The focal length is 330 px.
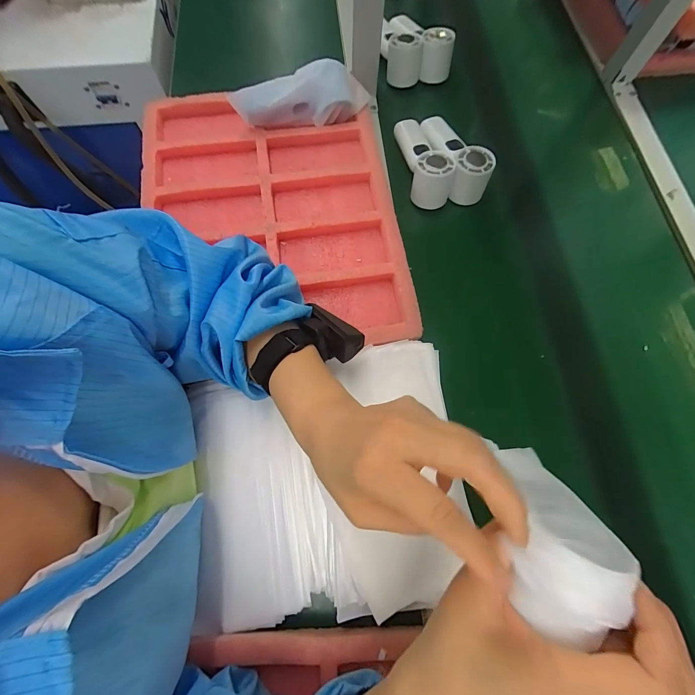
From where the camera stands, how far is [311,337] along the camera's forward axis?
30.2cm

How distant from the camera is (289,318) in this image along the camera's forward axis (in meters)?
0.298

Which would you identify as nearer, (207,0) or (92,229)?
(92,229)

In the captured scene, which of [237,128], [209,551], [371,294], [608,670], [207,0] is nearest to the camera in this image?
[608,670]

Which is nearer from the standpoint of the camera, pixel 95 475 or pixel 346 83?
pixel 95 475

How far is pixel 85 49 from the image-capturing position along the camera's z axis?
0.545 m

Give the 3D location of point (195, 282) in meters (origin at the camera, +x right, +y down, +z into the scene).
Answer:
(-0.129, -0.055, 0.279)

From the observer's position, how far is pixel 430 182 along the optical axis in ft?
1.455

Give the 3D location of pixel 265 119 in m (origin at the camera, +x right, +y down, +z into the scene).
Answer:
(-0.117, -0.325, 0.469)

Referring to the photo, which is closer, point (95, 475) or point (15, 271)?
point (15, 271)

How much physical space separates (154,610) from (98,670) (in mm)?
54

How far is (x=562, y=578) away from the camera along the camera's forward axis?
16.2 cm

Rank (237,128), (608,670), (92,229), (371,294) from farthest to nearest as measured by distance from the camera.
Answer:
(237,128) > (371,294) > (92,229) > (608,670)

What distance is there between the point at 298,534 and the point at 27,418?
10.37 inches

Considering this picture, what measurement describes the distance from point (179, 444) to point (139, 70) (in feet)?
2.016

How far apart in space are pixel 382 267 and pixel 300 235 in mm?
118

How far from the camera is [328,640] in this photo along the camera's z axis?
299mm

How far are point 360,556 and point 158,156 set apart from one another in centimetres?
55.9

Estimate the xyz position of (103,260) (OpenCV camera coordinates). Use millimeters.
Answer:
(-162, -58, 219)

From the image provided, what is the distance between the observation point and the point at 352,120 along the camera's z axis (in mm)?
484

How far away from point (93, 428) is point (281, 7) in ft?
2.544

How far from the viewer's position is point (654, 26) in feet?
1.611

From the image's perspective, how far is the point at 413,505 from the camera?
16.0 centimetres
